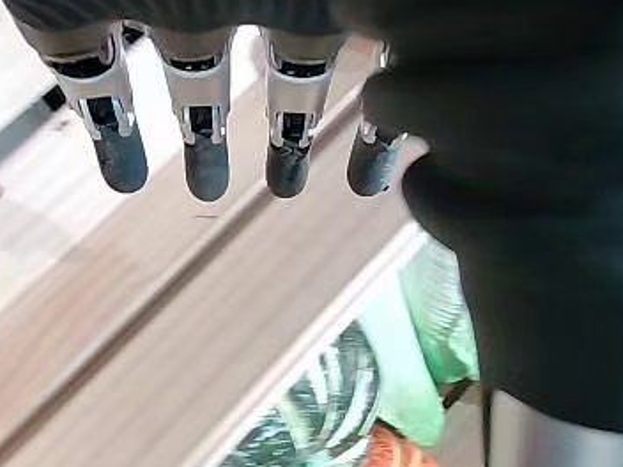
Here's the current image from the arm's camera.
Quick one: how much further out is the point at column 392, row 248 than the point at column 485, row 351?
around 16.3 cm
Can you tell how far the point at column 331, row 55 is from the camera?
around 13.4 cm
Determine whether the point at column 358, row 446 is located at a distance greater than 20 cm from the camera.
yes
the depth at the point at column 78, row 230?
around 27.1 cm
